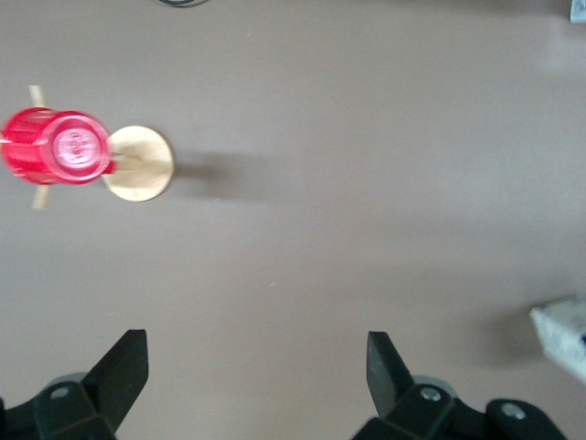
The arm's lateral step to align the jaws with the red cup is 0.184 m to the left.
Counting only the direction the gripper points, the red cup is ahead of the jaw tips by 0.161 m.
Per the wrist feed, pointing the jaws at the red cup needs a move up.
